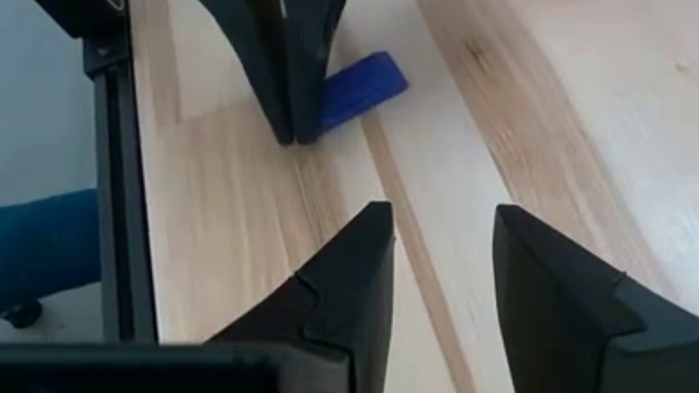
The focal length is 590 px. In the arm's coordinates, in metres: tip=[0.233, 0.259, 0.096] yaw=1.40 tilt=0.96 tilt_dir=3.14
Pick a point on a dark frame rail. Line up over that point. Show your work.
Dark frame rail: pixel (118, 196)
Going straight down, the gripper lands at: (490, 349)
Error right in the image: about -0.154 m
Error up in the image: about 0.071 m
Image right, in the arm's axes = (cos(yaw), sin(yaw)) = (cos(1.40), sin(1.40)) = (0.170, 0.985)
Image up, in the arm's axes = (-sin(yaw), cos(yaw)) = (-0.985, 0.170)
Move = error right * image right + error up * image up = -0.154 * (0.170, 0.985) + 0.071 * (-0.985, 0.170) = (-0.096, -0.140) m
New position = tip + move = (0.233, 0.259) + (-0.096, -0.140) = (0.137, 0.119) m
Distance to move = sqrt((-0.096)^2 + (-0.140)^2) = 0.170 m
Lined up before the move (within 0.02 m)? 0.170 >= 0.02, so no
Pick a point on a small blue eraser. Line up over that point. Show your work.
Small blue eraser: pixel (366, 84)
Going straight down, the gripper lands at: (490, 349)
Error right in the image: about -0.042 m
Error up in the image: about 0.112 m
Image right, in the arm's axes = (cos(yaw), sin(yaw)) = (cos(1.40), sin(1.40)) = (0.170, 0.985)
Image up, in the arm's axes = (-sin(yaw), cos(yaw)) = (-0.985, 0.170)
Move = error right * image right + error up * image up = -0.042 * (0.170, 0.985) + 0.112 * (-0.985, 0.170) = (-0.117, -0.022) m
New position = tip + move = (0.233, 0.259) + (-0.117, -0.022) = (0.116, 0.237) m
Distance to move = sqrt((-0.117)^2 + (-0.022)^2) = 0.119 m
Lined up before the move (within 0.02 m)? 0.119 >= 0.02, so no
